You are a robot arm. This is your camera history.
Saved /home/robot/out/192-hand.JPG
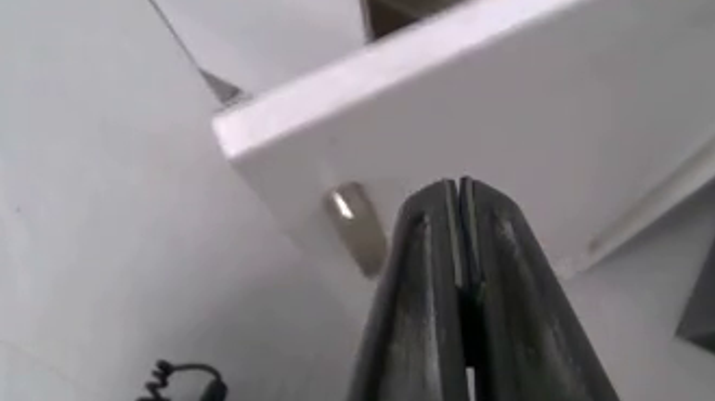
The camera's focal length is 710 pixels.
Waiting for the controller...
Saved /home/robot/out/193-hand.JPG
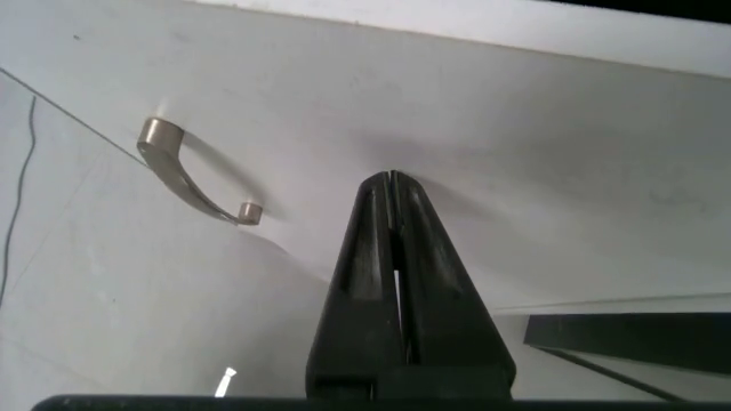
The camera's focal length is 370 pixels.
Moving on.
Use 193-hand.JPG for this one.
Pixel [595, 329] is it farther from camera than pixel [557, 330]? no
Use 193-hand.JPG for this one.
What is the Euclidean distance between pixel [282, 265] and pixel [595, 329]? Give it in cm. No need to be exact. 69
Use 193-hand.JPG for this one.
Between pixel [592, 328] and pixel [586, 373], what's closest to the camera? pixel [592, 328]
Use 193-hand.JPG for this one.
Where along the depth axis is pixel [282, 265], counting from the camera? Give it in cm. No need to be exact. 96
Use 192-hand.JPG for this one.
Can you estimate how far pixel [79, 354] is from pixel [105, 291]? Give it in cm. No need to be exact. 10
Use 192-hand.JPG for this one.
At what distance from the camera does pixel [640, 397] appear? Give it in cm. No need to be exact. 98
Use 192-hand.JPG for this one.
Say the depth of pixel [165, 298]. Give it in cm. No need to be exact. 102
